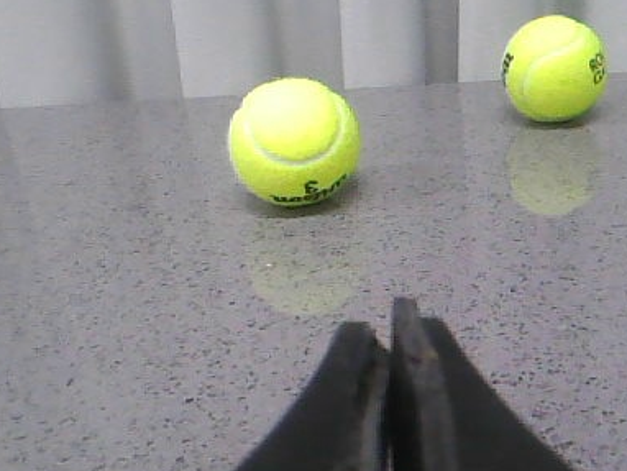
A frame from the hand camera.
* **dist the surface at x=475, y=333 to the surface at x=361, y=117 (inches):** 12.8
* **Euclidean the surface at x=314, y=419–the surface at x=601, y=337 (inches):** 8.9
* **the surface at x=76, y=7 distance from the surface at x=41, y=447 (inches):** 19.8
* **lens-to-surface at x=475, y=333 distance (inches):** 11.9
* **distance from camera to the surface at x=361, y=117 (inches):** 23.7
* **the surface at x=314, y=419 z distance from camera (inches):** 3.6
* **depth at the surface at x=41, y=447 (inches):** 10.9
* **distance camera to the surface at x=535, y=470 (inches):** 3.1
